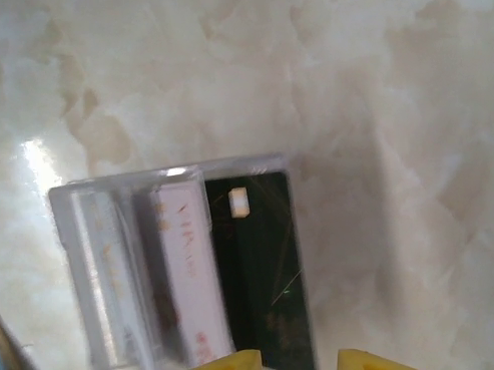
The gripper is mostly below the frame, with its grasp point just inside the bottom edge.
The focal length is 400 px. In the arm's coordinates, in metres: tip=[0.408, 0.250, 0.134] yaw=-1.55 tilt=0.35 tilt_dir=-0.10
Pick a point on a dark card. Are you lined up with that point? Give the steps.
Dark card: pixel (264, 286)
Where the gripper would land: (292, 295)
Offset right in the picture ~ -0.011 m
Offset up in the picture ~ 0.001 m
Picture right, in the arm's axes = (cos(yaw), sin(yaw)) = (cos(-1.55), sin(-1.55)) = (0.021, -1.000)
Picture up, in the arm's axes = (-sin(yaw), cos(yaw)) = (1.000, 0.021)
Move = offset right * picture right + offset up * picture up = -0.011 * (0.021, -1.000) + 0.001 * (1.000, 0.021) = (0.001, 0.011) m
Target = tip + move = (0.408, 0.250) + (0.001, 0.011) = (0.409, 0.261) m
Length of the move = sqrt(0.001**2 + 0.011**2) = 0.011 m
Lined up (within 0.02 m)? 0.011 < 0.02, so yes
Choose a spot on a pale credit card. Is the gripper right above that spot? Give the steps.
Pale credit card: pixel (185, 266)
Where the gripper would land: (292, 295)
Offset right in the picture ~ -0.044 m
Offset up in the picture ~ 0.009 m
Picture right, in the arm's axes = (cos(yaw), sin(yaw)) = (cos(-1.55), sin(-1.55)) = (0.021, -1.000)
Picture up, in the arm's axes = (-sin(yaw), cos(yaw)) = (1.000, 0.021)
Move = offset right * picture right + offset up * picture up = -0.044 * (0.021, -1.000) + 0.009 * (1.000, 0.021) = (0.008, 0.044) m
Target = tip + move = (0.408, 0.250) + (0.008, 0.044) = (0.416, 0.294) m
Length of the move = sqrt(0.008**2 + 0.044**2) = 0.045 m
Lined up (within 0.02 m)? 0.045 >= 0.02, so no
